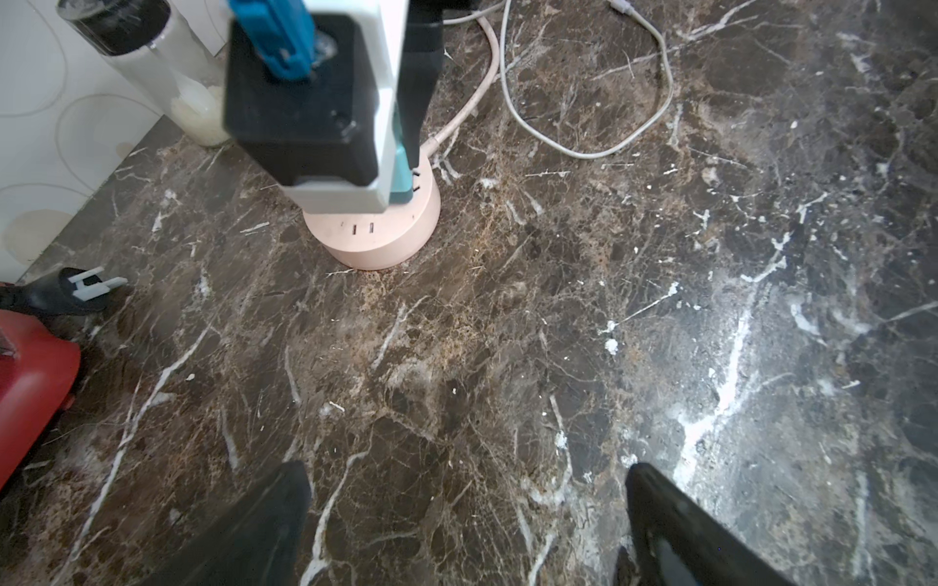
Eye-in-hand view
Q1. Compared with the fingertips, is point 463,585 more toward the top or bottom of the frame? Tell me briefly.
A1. Point 463,585 is closer to the bottom edge than the fingertips.

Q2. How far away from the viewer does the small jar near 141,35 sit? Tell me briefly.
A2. It's roughly 24.1 centimeters from the lens.

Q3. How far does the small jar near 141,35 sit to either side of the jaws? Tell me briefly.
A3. 23.7 centimeters left.

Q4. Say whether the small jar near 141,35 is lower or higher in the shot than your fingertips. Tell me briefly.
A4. The small jar near 141,35 is higher in the shot.

